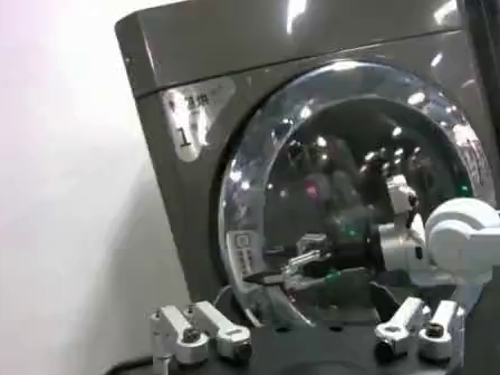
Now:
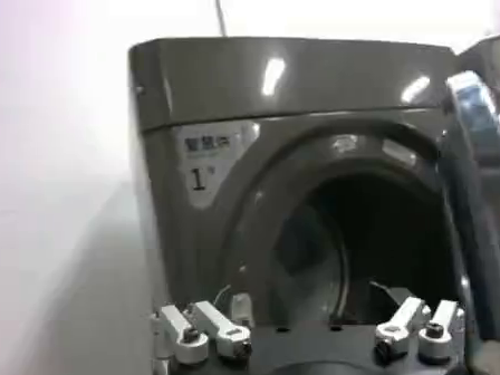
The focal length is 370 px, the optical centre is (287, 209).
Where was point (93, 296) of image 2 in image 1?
[145, 242]
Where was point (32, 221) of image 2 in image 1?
[87, 181]
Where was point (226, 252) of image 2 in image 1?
[215, 199]
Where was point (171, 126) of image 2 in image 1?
[157, 91]
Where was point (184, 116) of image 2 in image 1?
[168, 80]
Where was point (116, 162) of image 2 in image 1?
hidden
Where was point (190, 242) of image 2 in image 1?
[184, 192]
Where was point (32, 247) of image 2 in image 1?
[90, 203]
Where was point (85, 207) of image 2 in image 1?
[128, 164]
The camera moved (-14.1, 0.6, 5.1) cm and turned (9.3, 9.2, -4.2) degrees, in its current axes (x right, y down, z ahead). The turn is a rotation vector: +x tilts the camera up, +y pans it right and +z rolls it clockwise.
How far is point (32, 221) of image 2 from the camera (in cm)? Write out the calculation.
Match in image 1: (87, 181)
Lens distortion: small
Corrected for the turn = (87, 181) rotated by (-9.3, -9.2, 4.2) degrees = (3, 223)
Disparity in x = 3 - 32 = -29 px
Pixels from centre = 3 - 287 = -284 px
Depth = (focal length * move right - pixels from centre * move ahead) / disparity = (370 * (-14.1) - (-284) * 5.1) / (-29) = (-5217 - (-1448.4)) / (-29) = -3768.6 / (-29) = 130.0 cm
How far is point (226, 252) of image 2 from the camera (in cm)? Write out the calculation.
Match in image 1: (215, 199)
Lens distortion: small
Corrected for the turn = (215, 199) rotated by (-9.3, -9.2, 4.2) degrees = (149, 253)
Disparity in x = 149 - 226 = -77 px
Pixels from centre = 149 - 287 = -138 px
Depth = (focal length * move right - pixels from centre * move ahead) / disparity = (370 * (-14.1) - (-138) * 5.1) / (-77) = (-5217 - (-703.8)) / (-77) = -4513.2 / (-77) = 58.6 cm
